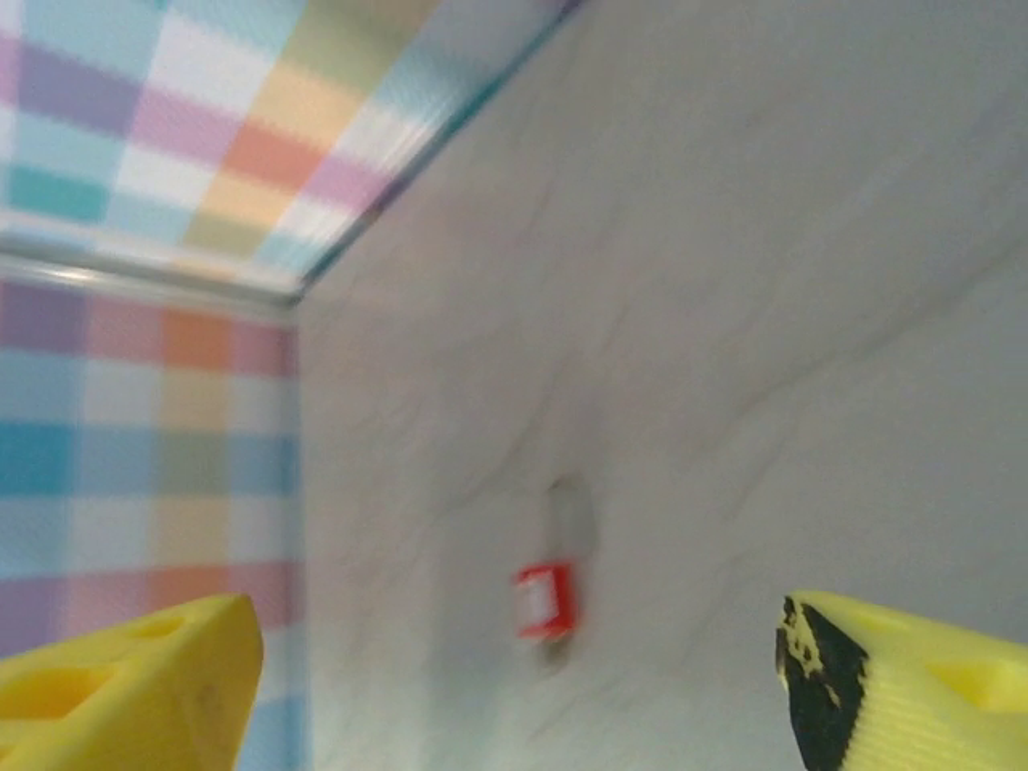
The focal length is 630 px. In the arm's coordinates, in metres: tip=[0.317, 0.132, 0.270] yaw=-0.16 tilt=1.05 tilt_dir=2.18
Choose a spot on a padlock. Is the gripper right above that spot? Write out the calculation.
Padlock: at (546, 599)
Where the gripper would land: (1012, 554)
Error right in the image ≈ -0.256 m
Error up in the image ≈ -0.036 m
Image right, in the arm's axes = (cos(yaw), sin(yaw)) = (cos(-0.16), sin(-0.16)) = (0.987, -0.159)
Image up, in the arm's axes = (-sin(yaw), cos(yaw)) = (0.159, 0.987)
Move = error right × image right + error up × image up = -0.256 × (0.987, -0.159) + (-0.036) × (0.159, 0.987) = (-0.258, 0.005) m
Goal = tip + move = (0.317, 0.132) + (-0.258, 0.005) = (0.059, 0.137) m
Length of the move = √((-0.258)² + 0.005²) = 0.258 m
Lined up (within 0.02 m)? 0.258 ≥ 0.02, so no
